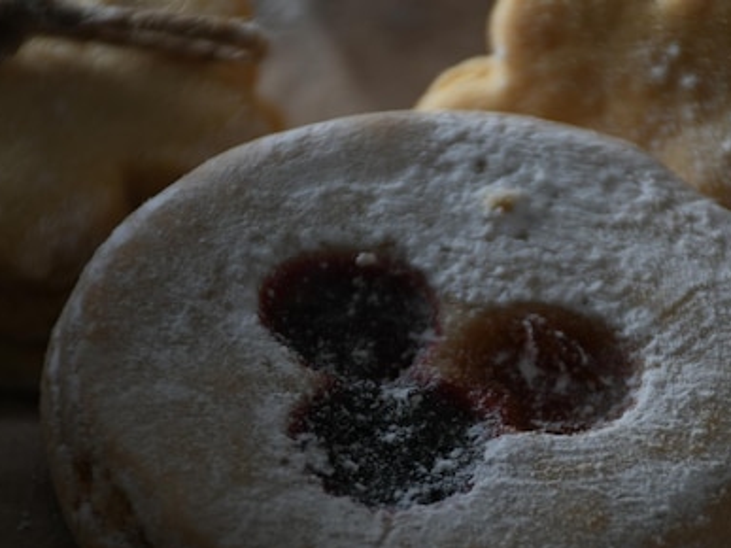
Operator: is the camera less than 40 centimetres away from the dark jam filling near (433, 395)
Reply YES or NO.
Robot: YES.
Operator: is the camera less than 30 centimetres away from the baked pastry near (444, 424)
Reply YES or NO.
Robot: YES.
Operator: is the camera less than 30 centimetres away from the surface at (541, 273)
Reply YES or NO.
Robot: YES.
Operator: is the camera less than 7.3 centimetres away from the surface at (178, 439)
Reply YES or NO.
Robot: NO.
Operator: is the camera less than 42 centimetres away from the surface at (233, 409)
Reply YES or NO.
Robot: YES.
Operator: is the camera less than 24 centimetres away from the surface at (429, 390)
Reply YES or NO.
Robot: YES.
